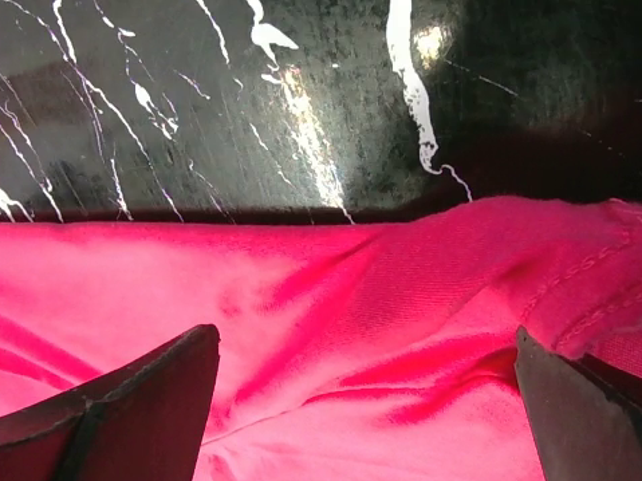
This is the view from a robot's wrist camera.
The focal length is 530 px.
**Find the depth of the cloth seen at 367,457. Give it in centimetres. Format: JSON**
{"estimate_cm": 21.1}

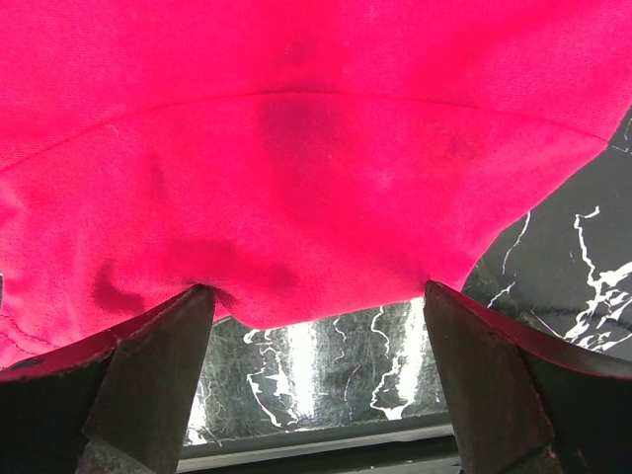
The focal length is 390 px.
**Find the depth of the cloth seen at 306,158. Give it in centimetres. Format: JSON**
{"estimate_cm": 12.4}

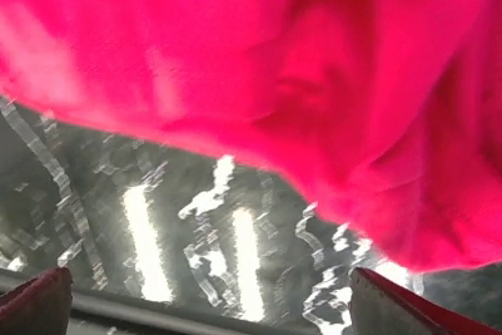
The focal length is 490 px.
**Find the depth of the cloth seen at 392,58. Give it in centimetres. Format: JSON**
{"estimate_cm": 12.5}

